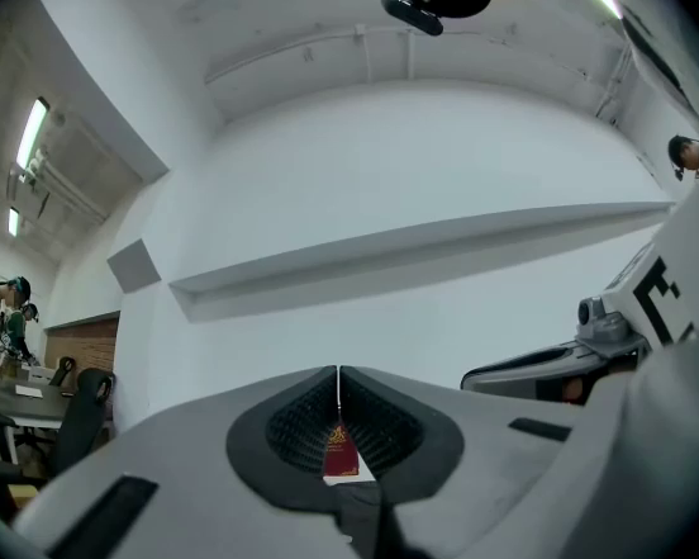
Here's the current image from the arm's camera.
Input: What distance separates the spot at (x=393, y=200) from the camera? Roughly is fine.
Output: 67 cm
Input: Looking at this photo, what's the depth of the spot at (x=305, y=344)? Roughly is fine.
Output: 66 cm
Input: Report the point-to-point distance between the spot at (x=380, y=391) and the spot at (x=393, y=200). Roughly is fine.
Output: 69 cm
Input: Estimate the camera's range to the spot at (x=256, y=261). Roughly is fine.
Output: 66 cm
Input: Between the spot at (x=380, y=391) and the spot at (x=478, y=316), which is nearer the lens?
Output: The spot at (x=380, y=391)
Input: How far away from the viewer does the spot at (x=305, y=197) sit? Roughly is fine.
Output: 73 cm
